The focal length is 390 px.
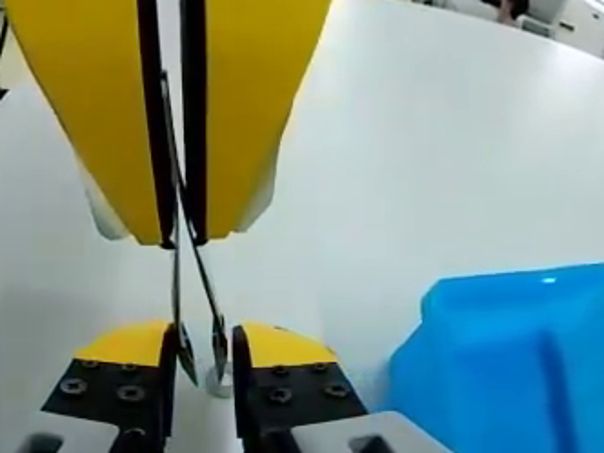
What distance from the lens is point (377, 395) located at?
15.1 centimetres

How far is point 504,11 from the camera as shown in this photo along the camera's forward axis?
5.198ft

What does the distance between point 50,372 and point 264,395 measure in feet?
0.349

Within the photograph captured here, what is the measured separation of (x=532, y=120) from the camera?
336 mm

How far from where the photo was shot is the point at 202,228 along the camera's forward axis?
62 mm

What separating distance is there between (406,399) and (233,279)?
9.4cm

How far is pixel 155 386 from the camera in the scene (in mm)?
76

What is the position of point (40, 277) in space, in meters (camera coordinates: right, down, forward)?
(-0.120, 0.030, 0.151)

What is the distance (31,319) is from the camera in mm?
137

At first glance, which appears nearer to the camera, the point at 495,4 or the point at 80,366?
the point at 80,366

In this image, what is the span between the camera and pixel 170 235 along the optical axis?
61 millimetres

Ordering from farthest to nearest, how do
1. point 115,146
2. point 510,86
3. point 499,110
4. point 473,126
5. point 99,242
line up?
point 510,86 > point 499,110 > point 473,126 > point 99,242 > point 115,146

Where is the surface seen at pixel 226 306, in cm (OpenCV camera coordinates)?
(-3.2, 3.6, 16.7)

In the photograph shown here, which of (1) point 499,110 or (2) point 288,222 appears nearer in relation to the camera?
(2) point 288,222

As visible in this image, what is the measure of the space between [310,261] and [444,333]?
0.088 meters

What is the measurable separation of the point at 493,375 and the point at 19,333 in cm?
21.6

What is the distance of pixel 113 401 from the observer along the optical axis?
67mm

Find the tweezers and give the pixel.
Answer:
(219, 333)
